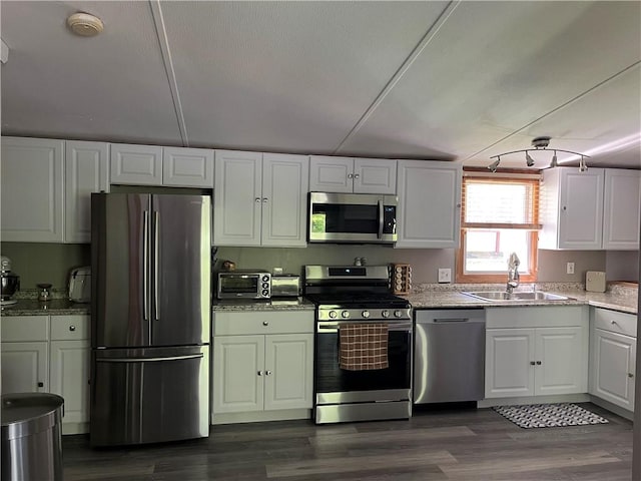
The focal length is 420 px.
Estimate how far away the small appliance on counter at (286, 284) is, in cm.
360.9
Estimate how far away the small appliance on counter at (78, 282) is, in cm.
321.7
